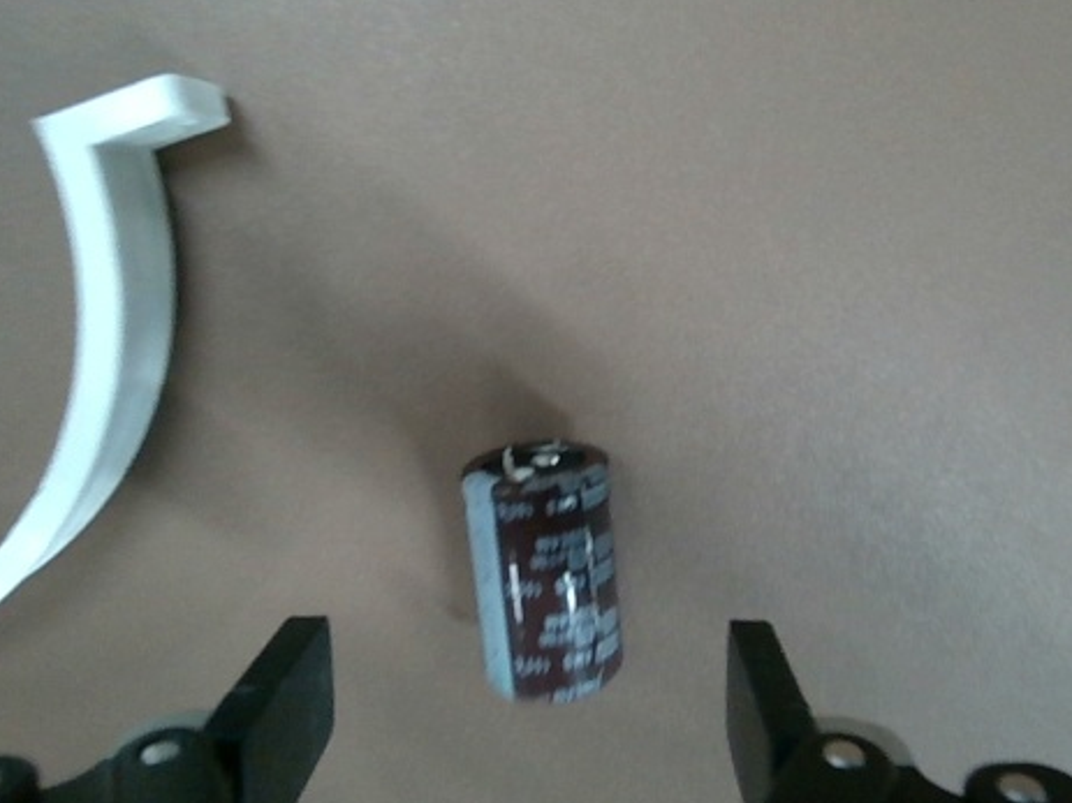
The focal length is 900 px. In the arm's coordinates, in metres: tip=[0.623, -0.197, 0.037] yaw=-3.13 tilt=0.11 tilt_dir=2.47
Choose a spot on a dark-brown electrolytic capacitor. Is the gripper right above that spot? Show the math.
Dark-brown electrolytic capacitor: pixel (549, 572)
Going straight down, the gripper lands at: (525, 647)
Gap right in the image ≈ 0.005 m
Gap up in the image ≈ 0.016 m
Image right, in the arm's axes = (cos(yaw), sin(yaw)) = (cos(-3.13), sin(-3.13)) = (-1.000, -0.012)
Image up, in the arm's axes = (-sin(yaw), cos(yaw)) = (0.012, -1.000)
Move = gap right × image right + gap up × image up = 0.005 × (-1.000, -0.012) + 0.016 × (0.012, -1.000) = (-0.005, -0.016) m
Goal = tip + move = (0.623, -0.197) + (-0.005, -0.016) = (0.618, -0.213) m
Length of the move = √((-0.005)² + (-0.016)²) = 0.017 m
Lined up (within 0.02 m)? 0.017 < 0.02, so yes
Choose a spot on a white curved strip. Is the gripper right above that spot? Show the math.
White curved strip: pixel (91, 385)
Going straight down, the gripper lands at: (525, 647)
Gap right in the image ≈ -0.077 m
Gap up in the image ≈ 0.057 m
Image right, in the arm's axes = (cos(yaw), sin(yaw)) = (cos(-3.13), sin(-3.13)) = (-1.000, -0.012)
Image up, in the arm's axes = (-sin(yaw), cos(yaw)) = (0.012, -1.000)
Move = gap right × image right + gap up × image up = -0.077 × (-1.000, -0.012) + 0.057 × (0.012, -1.000) = (0.078, -0.056) m
Goal = tip + move = (0.623, -0.197) + (0.078, -0.056) = (0.701, -0.253) m
Length of the move = √(0.078² + (-0.056)²) = 0.096 m
Lined up (within 0.02 m)? 0.096 ≥ 0.02, so no
